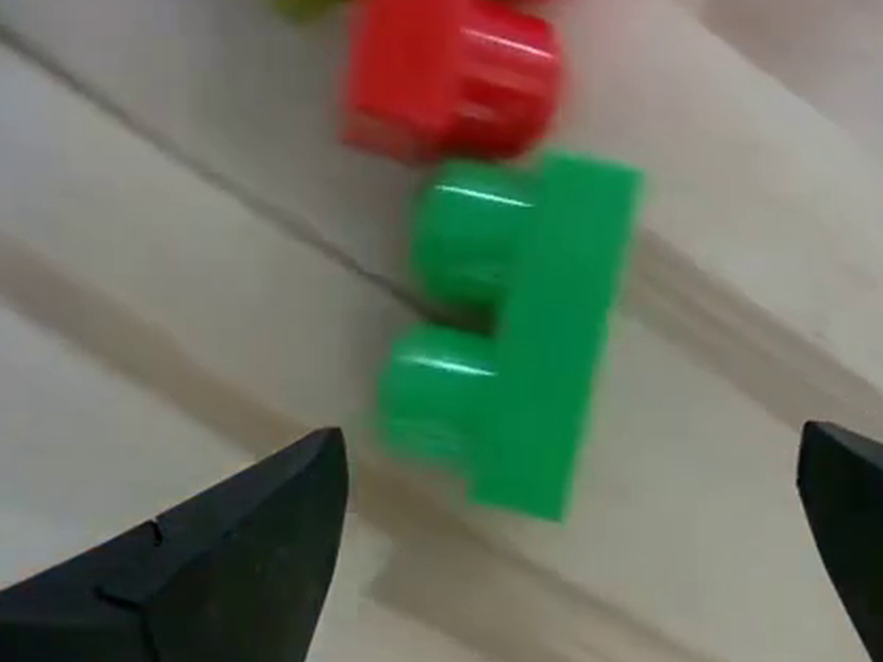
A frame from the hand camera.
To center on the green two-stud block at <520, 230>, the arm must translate left.
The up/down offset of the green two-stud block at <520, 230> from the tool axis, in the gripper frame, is 3cm up.
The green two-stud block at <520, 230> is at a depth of 12cm.
